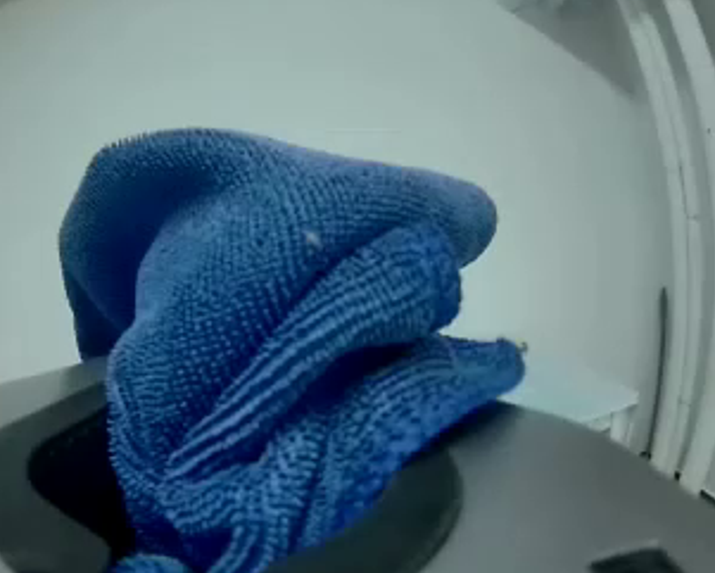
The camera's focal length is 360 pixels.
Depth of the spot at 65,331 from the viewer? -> 49.3 inches or so.
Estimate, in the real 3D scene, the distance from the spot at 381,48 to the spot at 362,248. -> That's roughly 56.7 inches.
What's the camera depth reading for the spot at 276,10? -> Maybe 44.8 inches.
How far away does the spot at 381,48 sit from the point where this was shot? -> Around 47.7 inches.
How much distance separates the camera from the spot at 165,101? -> The camera is 45.2 inches from the spot at 165,101.
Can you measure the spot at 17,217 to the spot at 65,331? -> Approximately 23.7 inches.
